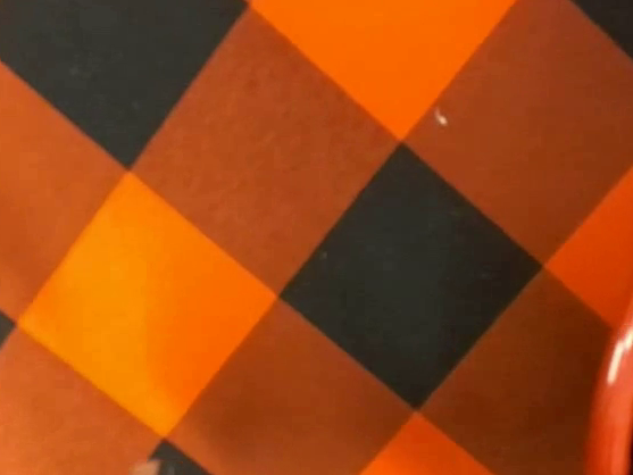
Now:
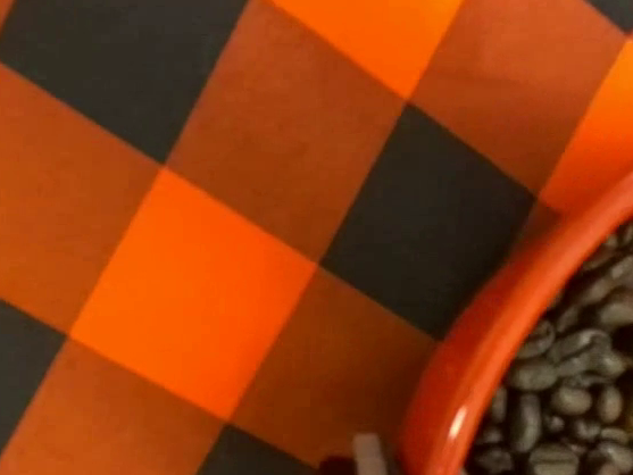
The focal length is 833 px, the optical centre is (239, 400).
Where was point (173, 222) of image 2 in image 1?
out of view
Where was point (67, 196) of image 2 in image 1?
[582, 126]
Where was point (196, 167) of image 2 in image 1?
out of view
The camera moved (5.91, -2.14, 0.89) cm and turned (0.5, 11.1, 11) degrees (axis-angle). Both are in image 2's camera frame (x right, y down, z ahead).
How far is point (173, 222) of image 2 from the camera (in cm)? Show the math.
Match in image 1: out of view, so can't triangulate
Depth by eye ≈ 17.6 cm
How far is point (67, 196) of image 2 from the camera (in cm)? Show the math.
Match in image 1: (582, 126)
Lens distortion: small
With the camera's turn undone = (582, 126) rotated by (-0.5, -11.1, -11) degrees = (352, 106)
Disparity in x = 352 − 67 = 285 px
Pixels from centre = 352 − 239 = 113 px
Depth = (focal length × move right − pixels from centre × move ahead) ÷ disparity = (833 × 5.91 − 113 × 0.89) ÷ 285 = (4923.03 − 100.57) ÷ 285 = 4822.46 ÷ 285 = 16.9 cm
